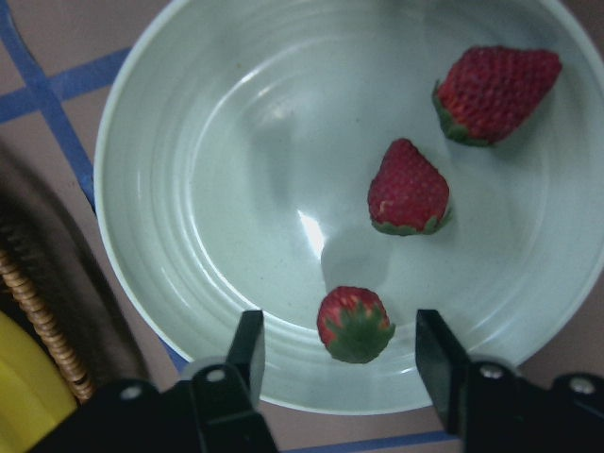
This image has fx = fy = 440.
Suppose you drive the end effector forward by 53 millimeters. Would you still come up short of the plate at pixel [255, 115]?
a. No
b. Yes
a

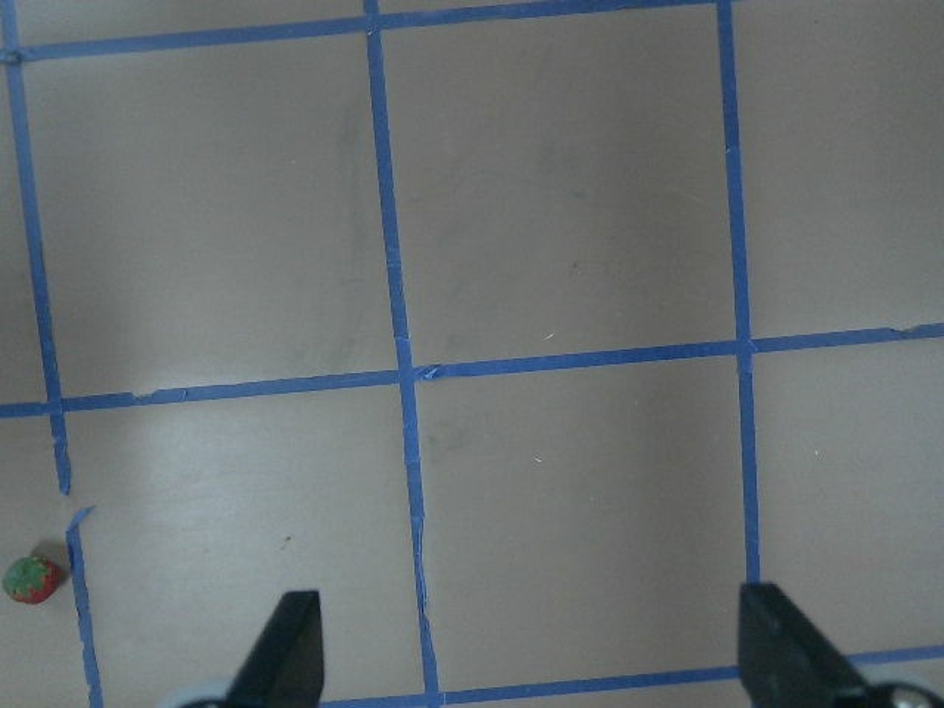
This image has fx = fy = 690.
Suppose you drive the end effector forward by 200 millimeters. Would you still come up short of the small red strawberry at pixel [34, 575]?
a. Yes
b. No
a

